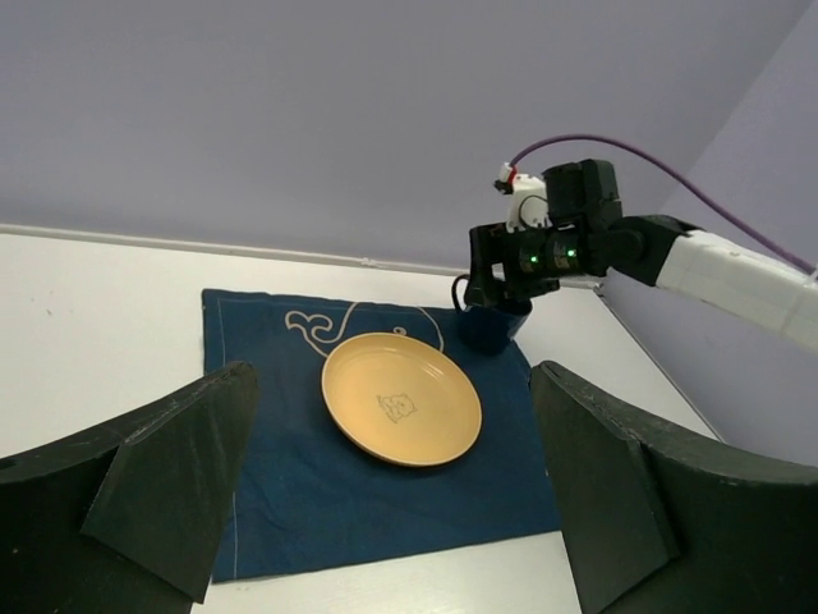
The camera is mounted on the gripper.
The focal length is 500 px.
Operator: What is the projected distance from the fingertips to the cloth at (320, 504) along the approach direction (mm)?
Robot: Looks like 78 mm.
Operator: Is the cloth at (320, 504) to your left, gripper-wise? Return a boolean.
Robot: true
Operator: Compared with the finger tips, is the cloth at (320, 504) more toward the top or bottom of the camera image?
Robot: The cloth at (320, 504) is closer to the bottom edge than the finger tips.
